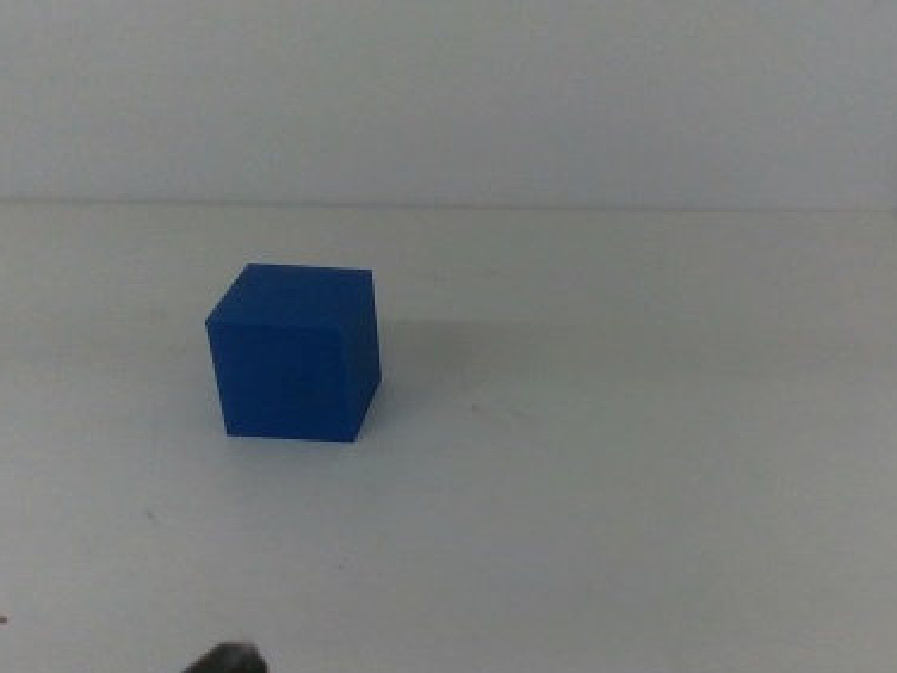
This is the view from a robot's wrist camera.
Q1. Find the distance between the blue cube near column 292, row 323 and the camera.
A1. Approximately 39.9 cm

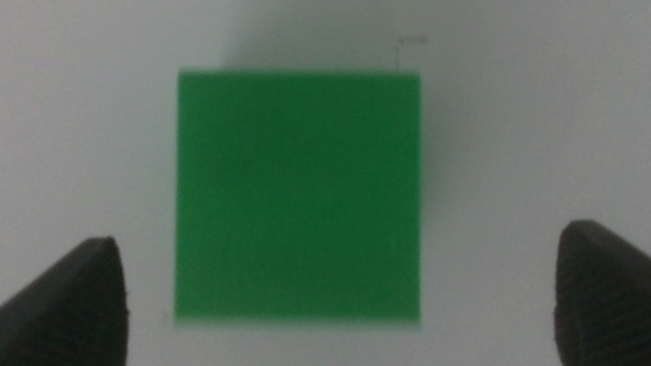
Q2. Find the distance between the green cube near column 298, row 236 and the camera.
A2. Approximately 14.3 cm

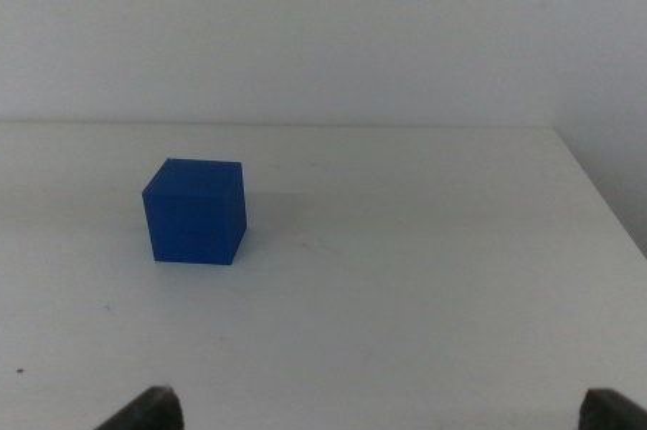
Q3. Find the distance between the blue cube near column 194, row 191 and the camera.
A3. Approximately 40.3 cm

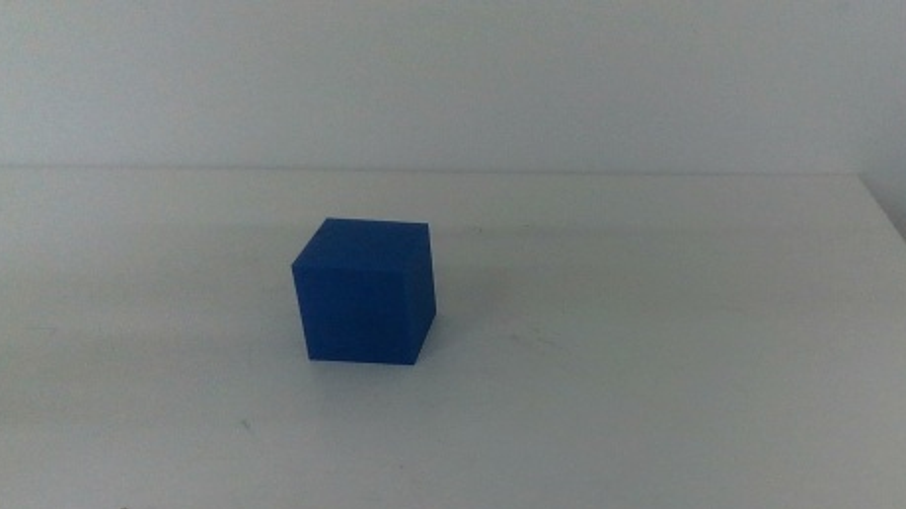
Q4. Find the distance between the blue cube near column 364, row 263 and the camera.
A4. Approximately 40.4 cm

